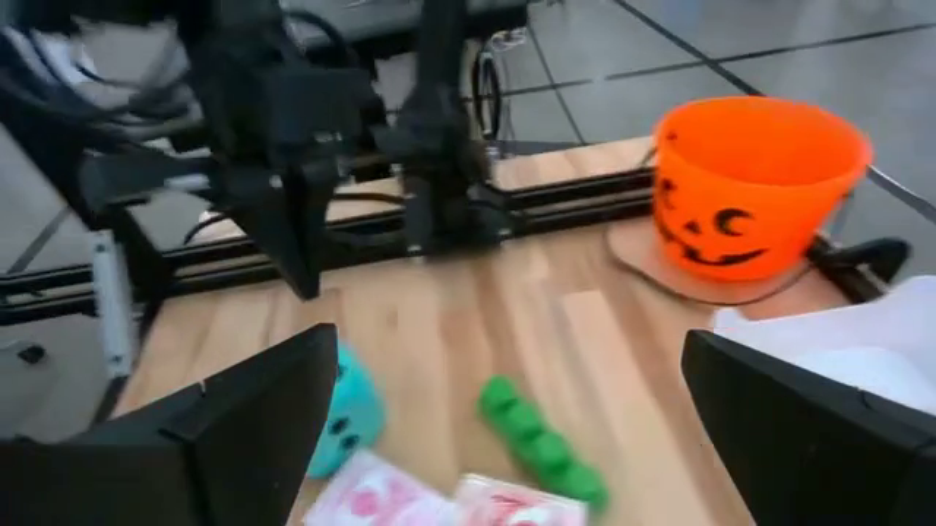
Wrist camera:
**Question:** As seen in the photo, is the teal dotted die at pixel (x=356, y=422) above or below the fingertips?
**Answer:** below

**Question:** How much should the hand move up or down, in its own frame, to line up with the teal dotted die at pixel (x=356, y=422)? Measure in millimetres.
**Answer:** down 191mm

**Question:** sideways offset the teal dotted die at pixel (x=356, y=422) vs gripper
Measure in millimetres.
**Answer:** left 100mm

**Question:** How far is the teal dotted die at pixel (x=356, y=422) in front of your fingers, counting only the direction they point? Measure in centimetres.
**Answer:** 20.9cm

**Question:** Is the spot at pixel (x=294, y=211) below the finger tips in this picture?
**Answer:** no

